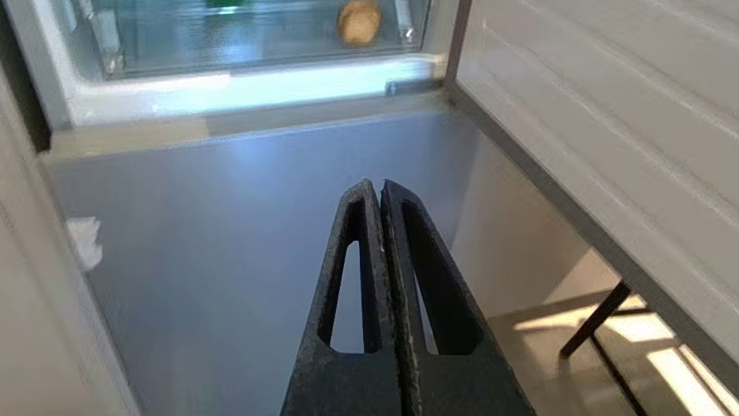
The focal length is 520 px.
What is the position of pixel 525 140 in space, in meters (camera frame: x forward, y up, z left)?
(0.617, 0.078, -0.177)

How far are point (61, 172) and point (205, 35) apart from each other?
252 millimetres

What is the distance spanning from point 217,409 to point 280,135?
665 millimetres

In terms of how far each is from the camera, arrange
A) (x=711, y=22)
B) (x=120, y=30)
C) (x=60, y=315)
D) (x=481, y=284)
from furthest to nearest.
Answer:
1. (x=481, y=284)
2. (x=60, y=315)
3. (x=120, y=30)
4. (x=711, y=22)

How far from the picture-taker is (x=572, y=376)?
1.357 meters

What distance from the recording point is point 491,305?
51.38 inches

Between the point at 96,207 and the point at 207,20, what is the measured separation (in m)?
0.286

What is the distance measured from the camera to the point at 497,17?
627 millimetres

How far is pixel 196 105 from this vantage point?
2.291 feet

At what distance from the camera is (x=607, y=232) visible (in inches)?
20.75

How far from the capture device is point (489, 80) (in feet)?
2.177

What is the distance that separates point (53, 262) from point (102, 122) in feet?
0.945

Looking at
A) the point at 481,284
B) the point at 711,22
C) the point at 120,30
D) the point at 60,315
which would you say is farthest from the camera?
the point at 481,284

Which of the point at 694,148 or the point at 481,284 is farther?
the point at 481,284

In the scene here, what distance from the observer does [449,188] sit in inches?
34.76

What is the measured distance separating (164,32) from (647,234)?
0.592 meters

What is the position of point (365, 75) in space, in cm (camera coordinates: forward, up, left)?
(76.6, 19.4, 1.1)

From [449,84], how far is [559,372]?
36.41 inches

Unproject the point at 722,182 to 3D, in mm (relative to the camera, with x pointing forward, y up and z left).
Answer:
(414, 19, -266)

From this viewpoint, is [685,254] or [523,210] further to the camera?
[523,210]

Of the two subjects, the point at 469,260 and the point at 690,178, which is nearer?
the point at 690,178

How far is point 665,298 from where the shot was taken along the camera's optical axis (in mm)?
479

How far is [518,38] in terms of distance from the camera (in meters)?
0.601
